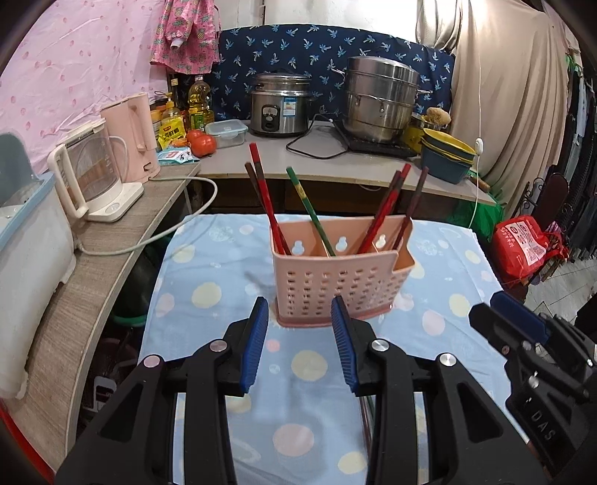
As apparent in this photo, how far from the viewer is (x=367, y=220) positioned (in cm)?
28.2

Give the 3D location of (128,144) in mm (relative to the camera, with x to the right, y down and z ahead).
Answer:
(-421, -242, 413)

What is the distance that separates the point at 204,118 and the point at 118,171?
0.488m

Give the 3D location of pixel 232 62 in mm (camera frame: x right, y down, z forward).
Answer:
(-314, -851, 808)

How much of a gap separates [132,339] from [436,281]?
70.7 centimetres

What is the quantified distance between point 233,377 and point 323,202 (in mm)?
744

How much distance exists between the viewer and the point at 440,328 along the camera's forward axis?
30.8 centimetres

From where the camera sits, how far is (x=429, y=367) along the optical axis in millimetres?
62

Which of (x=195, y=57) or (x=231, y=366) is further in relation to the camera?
(x=195, y=57)

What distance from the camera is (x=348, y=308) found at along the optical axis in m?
0.302

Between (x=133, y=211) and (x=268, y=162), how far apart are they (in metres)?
0.406

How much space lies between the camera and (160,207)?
42.5 cm

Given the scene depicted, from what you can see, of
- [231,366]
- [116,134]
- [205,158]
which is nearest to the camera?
[231,366]

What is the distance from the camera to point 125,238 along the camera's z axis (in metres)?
0.347

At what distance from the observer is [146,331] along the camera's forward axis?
297 millimetres

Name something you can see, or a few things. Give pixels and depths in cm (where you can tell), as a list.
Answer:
- pink plastic holder (338,278): 25.0 cm
- light blue cloth (209,269): 38.9 cm
- tall steel steamer pot (381,100): 62.6 cm
- rice cooker (281,105): 72.8 cm
- red chopstick (266,200): 24.2 cm
- glass kettle (88,175)

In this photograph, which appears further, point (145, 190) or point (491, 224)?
point (491, 224)

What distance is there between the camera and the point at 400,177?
0.252 m
